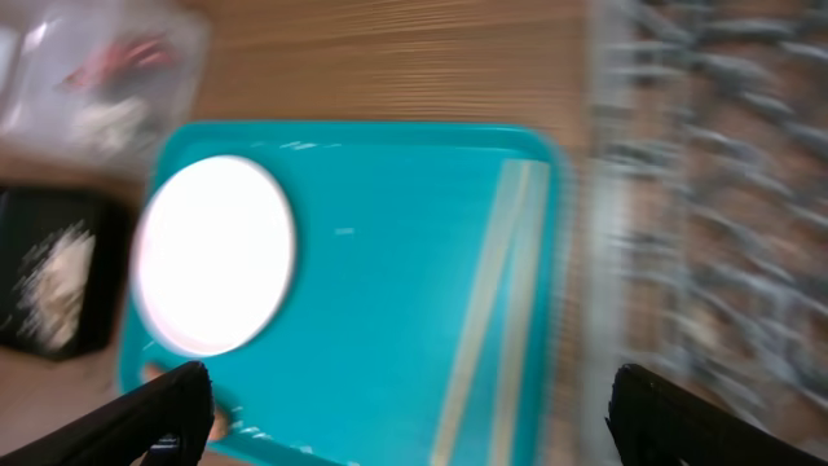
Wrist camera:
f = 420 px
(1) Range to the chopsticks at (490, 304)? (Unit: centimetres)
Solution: Approx. 31.7 cm
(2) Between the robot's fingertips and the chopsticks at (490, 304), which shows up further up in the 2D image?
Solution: The chopsticks at (490, 304)
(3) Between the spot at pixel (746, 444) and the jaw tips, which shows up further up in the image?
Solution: The jaw tips
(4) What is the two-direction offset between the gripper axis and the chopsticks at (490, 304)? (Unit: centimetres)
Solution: 5.9 cm right, then 11.1 cm down
